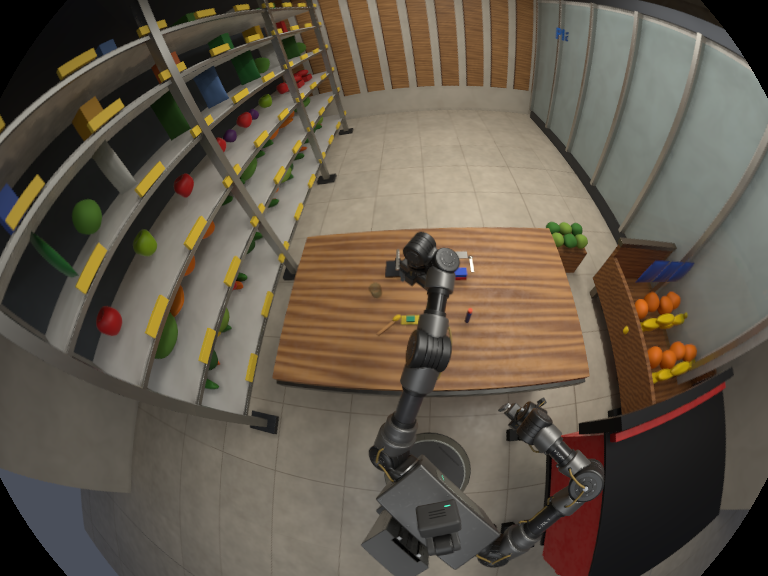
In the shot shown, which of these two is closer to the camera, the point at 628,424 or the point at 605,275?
the point at 628,424

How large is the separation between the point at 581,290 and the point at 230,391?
10.547 ft

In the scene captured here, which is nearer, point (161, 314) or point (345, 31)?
point (161, 314)

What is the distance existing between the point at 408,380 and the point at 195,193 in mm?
2106

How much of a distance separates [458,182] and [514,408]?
9.364 feet

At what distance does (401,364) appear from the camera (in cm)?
120.9

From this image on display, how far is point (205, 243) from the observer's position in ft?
6.17

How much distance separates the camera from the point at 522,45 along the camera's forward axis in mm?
2679

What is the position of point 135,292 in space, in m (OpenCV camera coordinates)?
(-1.646, 0.030, 1.145)

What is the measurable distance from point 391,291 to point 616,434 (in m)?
1.26

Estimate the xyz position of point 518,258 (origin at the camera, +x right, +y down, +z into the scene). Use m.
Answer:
(0.808, -0.177, 1.401)

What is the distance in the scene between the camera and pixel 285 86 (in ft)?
8.25

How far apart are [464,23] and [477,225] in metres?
3.88

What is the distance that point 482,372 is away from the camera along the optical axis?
3.672 feet

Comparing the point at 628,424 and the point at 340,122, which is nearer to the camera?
the point at 628,424

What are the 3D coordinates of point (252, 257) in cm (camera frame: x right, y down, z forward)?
(-133.4, -30.9, 237.4)

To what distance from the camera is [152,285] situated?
1128mm

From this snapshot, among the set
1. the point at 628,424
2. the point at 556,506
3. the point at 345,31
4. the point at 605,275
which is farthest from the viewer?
the point at 345,31

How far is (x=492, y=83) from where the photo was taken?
3534mm

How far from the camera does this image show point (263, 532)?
50.91 inches

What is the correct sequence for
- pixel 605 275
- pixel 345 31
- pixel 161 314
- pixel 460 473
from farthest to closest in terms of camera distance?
pixel 345 31 → pixel 605 275 → pixel 460 473 → pixel 161 314

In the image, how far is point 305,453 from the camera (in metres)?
1.67

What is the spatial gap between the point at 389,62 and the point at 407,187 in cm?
290.9
